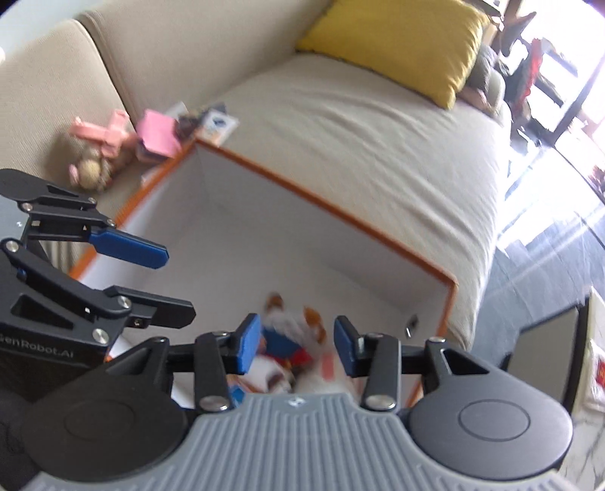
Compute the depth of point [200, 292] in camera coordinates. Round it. It's about 31 centimeters away.
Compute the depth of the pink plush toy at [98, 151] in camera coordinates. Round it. It's about 34 centimeters away.
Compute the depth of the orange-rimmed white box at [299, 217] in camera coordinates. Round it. It's about 30 centimeters away.
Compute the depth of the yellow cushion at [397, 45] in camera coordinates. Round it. It's about 54 centimeters away.
